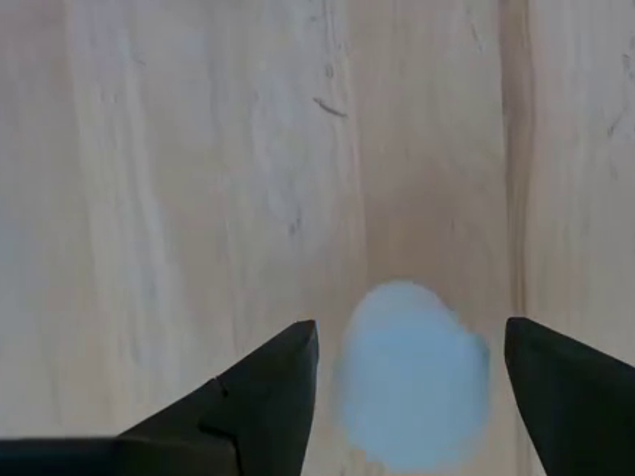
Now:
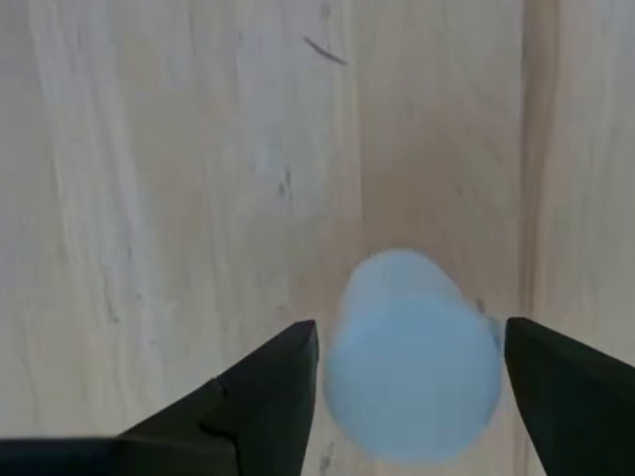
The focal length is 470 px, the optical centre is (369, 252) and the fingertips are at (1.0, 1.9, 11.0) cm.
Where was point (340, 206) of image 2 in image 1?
[346, 243]
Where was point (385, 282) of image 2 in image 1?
[387, 307]
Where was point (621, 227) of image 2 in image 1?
[601, 252]
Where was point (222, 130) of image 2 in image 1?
[239, 178]
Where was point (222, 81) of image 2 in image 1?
[239, 135]
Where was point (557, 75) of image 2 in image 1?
[535, 121]
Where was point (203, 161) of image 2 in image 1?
[222, 206]
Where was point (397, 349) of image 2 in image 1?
[397, 363]
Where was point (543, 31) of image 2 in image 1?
[519, 83]
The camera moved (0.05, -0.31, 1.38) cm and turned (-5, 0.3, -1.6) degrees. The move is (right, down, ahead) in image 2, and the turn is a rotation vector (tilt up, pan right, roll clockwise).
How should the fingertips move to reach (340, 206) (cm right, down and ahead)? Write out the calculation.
In image 1: (346, 243)
Lens distortion: small
With the camera's turn undone = (346, 243) rotated by (5, -0.3, 1.6) degrees = (344, 201)
Parallax in y = 201 − 206 = -5 px, too small to triangulate
Estimated depth ≈ 14.0 cm
Right of the camera = (x − centre x) × depth ÷ focal length = (340 − 369) × 14.0 ÷ 470 = -0.9 cm
Down from the camera = (y − centre y) × depth ÷ focal length = (206 − 252) × 14.0 ÷ 470 = -1.4 cm
From the fingertips = (right, down, depth) − fingertips = (-0.9, -1.4, 14.0) − (1.0, 1.9, 11.0) = (-1.9, -3.3, 3.0) cm
Between the fingers? no
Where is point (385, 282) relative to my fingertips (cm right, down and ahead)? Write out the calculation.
In image 1: (387, 307)
Lens distortion: small
With the camera's turn undone = (387, 307) rotated by (5, -0.3, 1.6) degrees = (383, 266)
Parallax in y = 266 − 282 = -16 px
Pixels from centre = 266 − 252 = 14 px
Depth = (focal length × move down − pixels from centre × move ahead) ÷ parallax = (470 × (-0.31) − 14 × 1.38) ÷ (-16) = (-145.7 − 19.32) ÷ (-16) = -165.02 ÷ (-16) = 10.3 cm
Right of the camera = (x − centre x) × depth ÷ focal length = (385 − 369) × 10.3 ÷ 470 = 0.4 cm
Down from the camera = (y − centre y) × depth ÷ focal length = (282 − 252) × 10.3 ÷ 470 = 0.7 cm
From the fingertips = (right, down, depth) − fingertips = (0.4, 0.7, 10.3) − (1.0, 1.9, 11.0) = (-0.6, -1.2, -0.7) cm
Between the fingers? maybe
